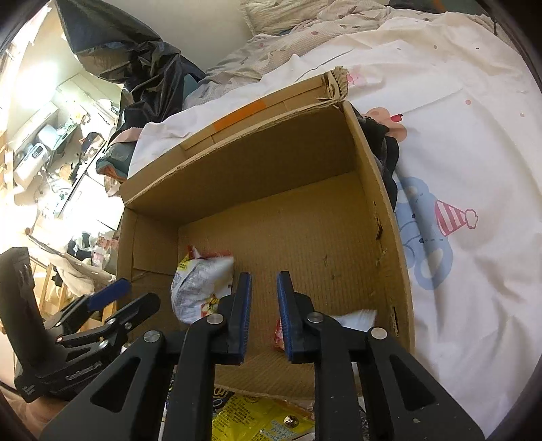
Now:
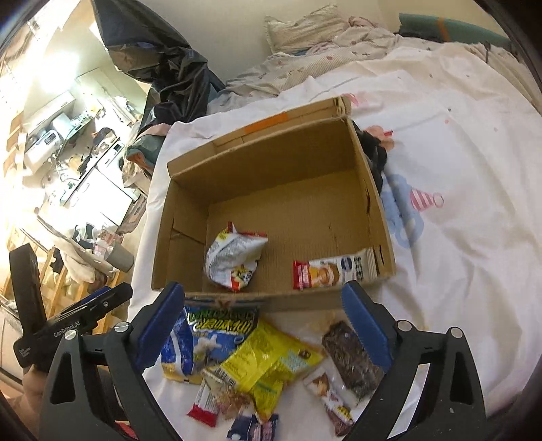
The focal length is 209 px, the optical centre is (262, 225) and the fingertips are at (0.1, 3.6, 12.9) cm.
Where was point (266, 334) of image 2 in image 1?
[246, 402]
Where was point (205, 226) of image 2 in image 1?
[176, 254]
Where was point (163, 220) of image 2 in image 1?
[120, 261]
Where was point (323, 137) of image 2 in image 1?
[314, 130]
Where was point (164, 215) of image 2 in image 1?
[120, 254]
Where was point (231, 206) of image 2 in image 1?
[204, 227]
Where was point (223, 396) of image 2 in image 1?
out of view
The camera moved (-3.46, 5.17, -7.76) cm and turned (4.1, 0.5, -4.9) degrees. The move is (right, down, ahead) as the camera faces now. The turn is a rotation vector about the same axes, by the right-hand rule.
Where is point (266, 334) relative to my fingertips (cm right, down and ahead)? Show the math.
Same point in image 1: (246, 402)
Lens distortion: too large to triangulate
Depth by eye ≈ 20.5 cm
Right of the camera ≈ 0.4 cm
Down from the camera ≈ 11.8 cm
From the fingertips = (right, down, depth) - fingertips = (0.4, 11.8, 20.5) - (0.1, 3.6, 12.9) = (0.3, 8.2, 7.6) cm
Would closing now pinch that exact spot? no
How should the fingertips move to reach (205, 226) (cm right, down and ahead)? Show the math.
Same point in image 1: (176, 254)
Lens distortion: small
With the camera's turn undone = (176, 254) rotated by (-4.1, -0.5, 4.9) degrees = (170, 262)
Disparity in y = 262 - 226 = 36 px
Pixels from centre = 262 - 225 = 37 px
Depth = (focal length * move down - pixels from centre * move ahead) / disparity = (209 * 5.17 - 37 * (-7.76)) / 36 = (1080.53 - (-287.12)) / 36 = 1367.65 / 36 = 38.0 cm
Right of the camera ≈ -10.6 cm
Down from the camera ≈ 0.1 cm
From the fingertips = (right, down, depth) - fingertips = (-10.6, 0.1, 38.0) - (0.1, 3.6, 12.9) = (-10.7, -3.5, 25.1) cm
Would closing now pinch that exact spot? no
